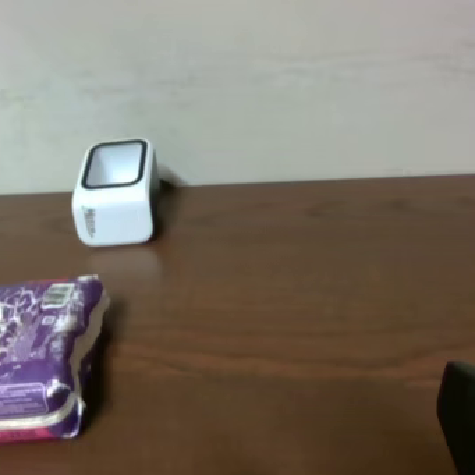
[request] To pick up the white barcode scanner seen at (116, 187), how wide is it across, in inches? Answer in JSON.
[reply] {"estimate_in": 3.5}
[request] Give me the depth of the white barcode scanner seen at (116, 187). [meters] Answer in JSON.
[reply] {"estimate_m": 0.495}
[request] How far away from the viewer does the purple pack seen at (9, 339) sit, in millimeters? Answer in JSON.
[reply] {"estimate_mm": 300}
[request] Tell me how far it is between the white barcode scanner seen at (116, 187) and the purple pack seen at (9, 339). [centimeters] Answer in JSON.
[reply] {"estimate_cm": 23.5}
